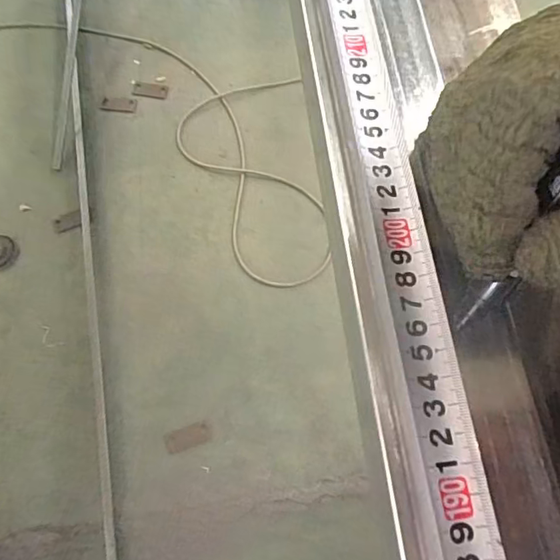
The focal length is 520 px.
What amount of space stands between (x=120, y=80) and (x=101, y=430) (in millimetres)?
868

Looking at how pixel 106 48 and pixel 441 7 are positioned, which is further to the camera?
pixel 106 48

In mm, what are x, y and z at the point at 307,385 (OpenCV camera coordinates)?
(59, 223, 1109)

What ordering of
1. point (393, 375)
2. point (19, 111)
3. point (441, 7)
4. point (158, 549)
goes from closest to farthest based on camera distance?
point (393, 375) → point (441, 7) → point (158, 549) → point (19, 111)

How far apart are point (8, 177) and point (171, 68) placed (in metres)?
0.49

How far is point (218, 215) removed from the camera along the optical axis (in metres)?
1.21

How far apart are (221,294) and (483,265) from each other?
1000mm

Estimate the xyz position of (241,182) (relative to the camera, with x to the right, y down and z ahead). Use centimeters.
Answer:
(-9.3, -23.3, 124.4)

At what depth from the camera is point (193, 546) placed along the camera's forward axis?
0.96 metres

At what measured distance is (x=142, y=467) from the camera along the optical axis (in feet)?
3.31

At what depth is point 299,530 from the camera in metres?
0.98

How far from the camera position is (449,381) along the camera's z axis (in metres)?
0.19

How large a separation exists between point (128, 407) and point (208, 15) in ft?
3.43

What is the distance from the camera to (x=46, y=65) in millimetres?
1348

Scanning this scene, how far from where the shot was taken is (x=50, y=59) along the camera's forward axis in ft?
4.45

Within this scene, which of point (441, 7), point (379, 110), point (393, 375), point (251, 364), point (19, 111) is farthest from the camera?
point (19, 111)

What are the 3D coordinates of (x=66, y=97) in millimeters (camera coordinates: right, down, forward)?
(-538, -459, 1314)

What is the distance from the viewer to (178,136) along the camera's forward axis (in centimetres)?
129.3

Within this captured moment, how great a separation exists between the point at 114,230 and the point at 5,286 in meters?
0.26

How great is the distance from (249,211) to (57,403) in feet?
1.92

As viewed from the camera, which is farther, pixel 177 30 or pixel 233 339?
pixel 177 30

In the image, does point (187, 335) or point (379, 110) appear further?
point (187, 335)

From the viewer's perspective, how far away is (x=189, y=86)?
1.34 metres
